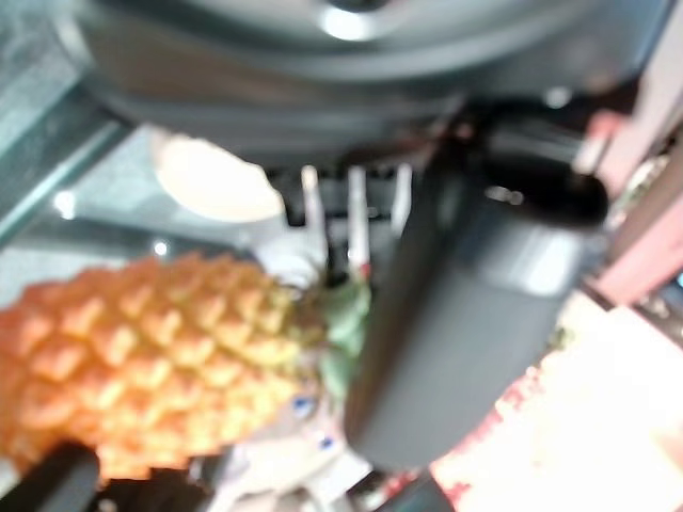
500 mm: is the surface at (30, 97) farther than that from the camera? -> no
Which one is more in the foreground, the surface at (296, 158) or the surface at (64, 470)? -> the surface at (296, 158)
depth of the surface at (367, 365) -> 80 mm
